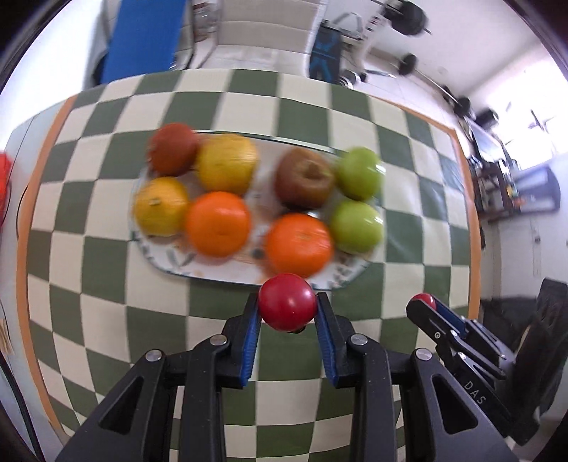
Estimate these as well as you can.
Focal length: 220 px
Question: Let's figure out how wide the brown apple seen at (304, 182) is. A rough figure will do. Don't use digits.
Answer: fifty-seven millimetres

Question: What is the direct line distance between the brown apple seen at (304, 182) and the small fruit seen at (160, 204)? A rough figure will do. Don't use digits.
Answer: one hundred thirty-three millimetres

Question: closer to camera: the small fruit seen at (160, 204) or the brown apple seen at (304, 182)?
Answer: the small fruit

